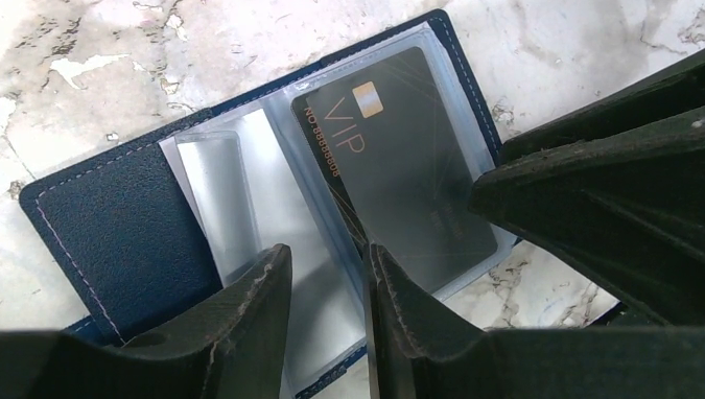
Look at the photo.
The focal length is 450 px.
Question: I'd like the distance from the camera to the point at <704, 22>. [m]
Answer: 0.255 m

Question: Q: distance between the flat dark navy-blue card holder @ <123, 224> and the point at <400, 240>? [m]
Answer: 0.092 m

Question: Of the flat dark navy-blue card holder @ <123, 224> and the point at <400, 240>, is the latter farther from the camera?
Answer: Yes

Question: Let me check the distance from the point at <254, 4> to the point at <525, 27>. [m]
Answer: 0.123 m

